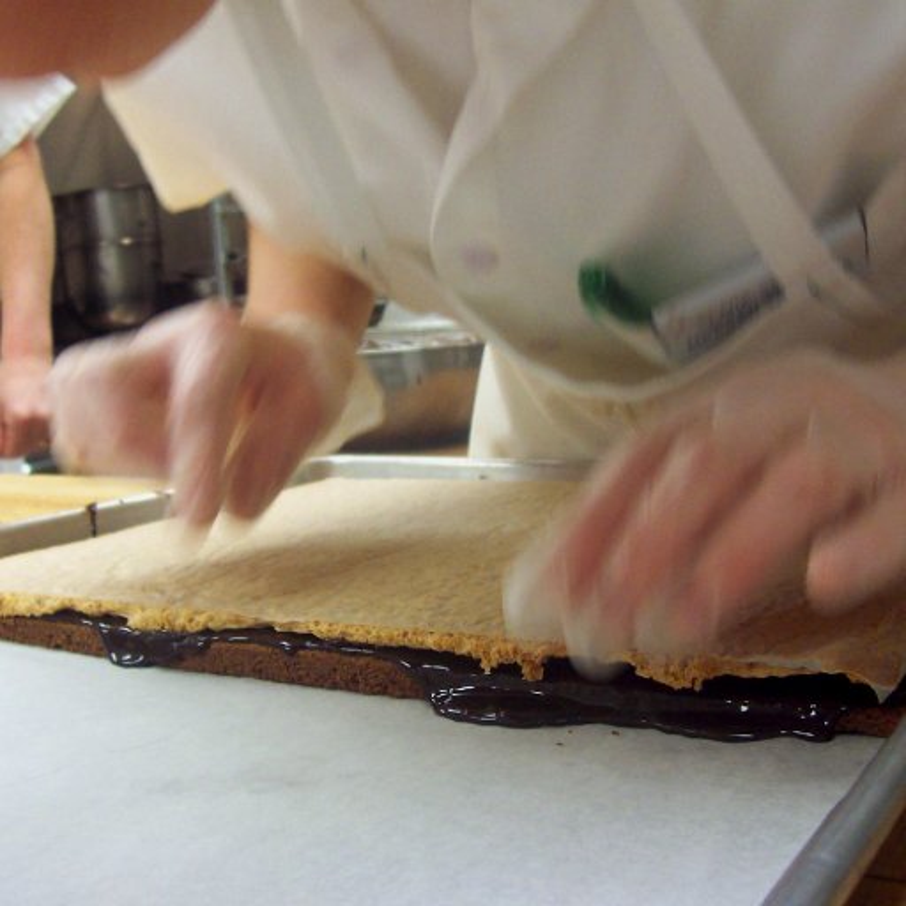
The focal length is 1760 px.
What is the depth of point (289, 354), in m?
0.95
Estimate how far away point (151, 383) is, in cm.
90.7
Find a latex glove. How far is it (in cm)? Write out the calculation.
Position in the image: (202, 406)
Endpoints: (53, 420), (344, 388)
Apparent span = sqrt((344 - 53)^2 + (420 - 388)^2) = 293 px
Physical span ≈ 15.0 cm
Distance = focal length * physical span / apparent span = 1760 * 15.0 / 293 = 90.1 cm
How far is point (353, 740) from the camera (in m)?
0.77
